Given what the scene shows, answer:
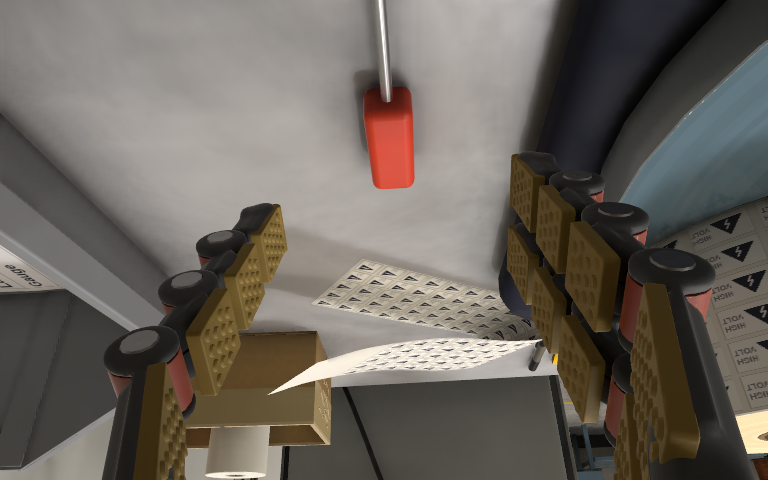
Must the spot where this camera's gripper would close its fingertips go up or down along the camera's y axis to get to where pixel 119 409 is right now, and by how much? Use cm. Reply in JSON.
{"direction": "down", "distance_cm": 3.2}

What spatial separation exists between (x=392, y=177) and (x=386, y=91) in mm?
56

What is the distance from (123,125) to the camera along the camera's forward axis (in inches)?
10.79

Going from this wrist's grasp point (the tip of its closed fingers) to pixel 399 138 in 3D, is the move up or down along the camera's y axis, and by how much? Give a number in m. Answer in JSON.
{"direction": "up", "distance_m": 0.051}

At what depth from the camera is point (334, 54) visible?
0.237m

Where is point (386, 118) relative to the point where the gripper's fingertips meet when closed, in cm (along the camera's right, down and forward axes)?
(-0.3, -5.8, 7.5)

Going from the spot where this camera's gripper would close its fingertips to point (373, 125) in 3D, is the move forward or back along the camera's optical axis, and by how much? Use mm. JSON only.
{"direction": "forward", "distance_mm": 78}

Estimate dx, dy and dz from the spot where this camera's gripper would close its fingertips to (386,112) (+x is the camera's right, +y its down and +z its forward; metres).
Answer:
(-0.003, -0.060, 0.074)

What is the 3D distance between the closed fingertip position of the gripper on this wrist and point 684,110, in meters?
0.118

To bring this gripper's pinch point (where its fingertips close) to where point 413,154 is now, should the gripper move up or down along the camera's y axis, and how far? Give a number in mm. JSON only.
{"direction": "up", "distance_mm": 45}

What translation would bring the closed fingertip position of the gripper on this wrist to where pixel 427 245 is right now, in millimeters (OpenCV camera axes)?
(30, 4, 227)

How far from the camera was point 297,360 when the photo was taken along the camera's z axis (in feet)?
1.767

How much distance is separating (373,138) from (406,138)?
0.054 ft

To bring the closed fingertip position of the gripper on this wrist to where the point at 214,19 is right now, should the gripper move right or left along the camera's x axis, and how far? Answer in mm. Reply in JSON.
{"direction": "left", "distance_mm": 76}

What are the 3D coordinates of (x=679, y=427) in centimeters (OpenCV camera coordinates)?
(3.6, 2.3, 6.3)

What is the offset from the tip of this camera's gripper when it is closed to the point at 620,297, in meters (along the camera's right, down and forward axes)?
(0.048, 0.012, -0.056)

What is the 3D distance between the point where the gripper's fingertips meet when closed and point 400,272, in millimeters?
267

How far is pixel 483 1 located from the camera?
215 millimetres

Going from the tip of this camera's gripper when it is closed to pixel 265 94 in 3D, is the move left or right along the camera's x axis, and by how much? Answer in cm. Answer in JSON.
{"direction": "left", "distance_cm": 6.3}
